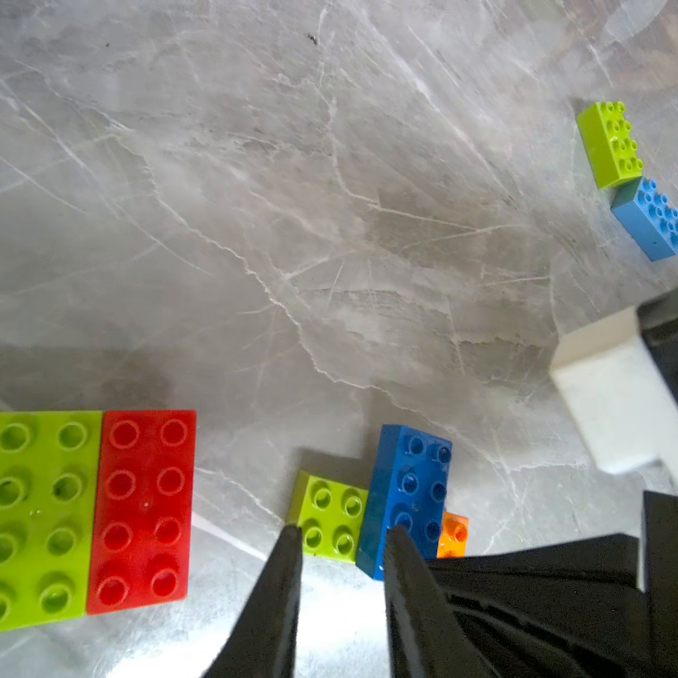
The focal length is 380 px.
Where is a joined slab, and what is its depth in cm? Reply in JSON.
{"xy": [34, 522], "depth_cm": 12.4}
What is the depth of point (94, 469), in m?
0.13
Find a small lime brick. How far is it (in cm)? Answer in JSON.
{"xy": [329, 522], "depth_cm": 18.0}
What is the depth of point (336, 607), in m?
0.19
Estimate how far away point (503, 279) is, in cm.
27.1
